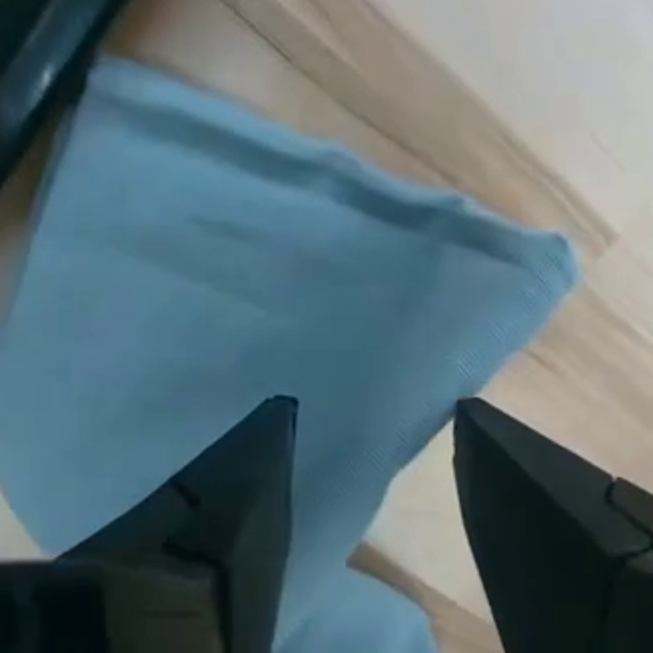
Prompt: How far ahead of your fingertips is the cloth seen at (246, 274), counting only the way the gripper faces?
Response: approximately 3.4cm

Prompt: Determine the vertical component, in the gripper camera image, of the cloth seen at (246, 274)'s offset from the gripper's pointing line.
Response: up by 1.8cm

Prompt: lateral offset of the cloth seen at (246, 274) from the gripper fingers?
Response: left by 2.7cm

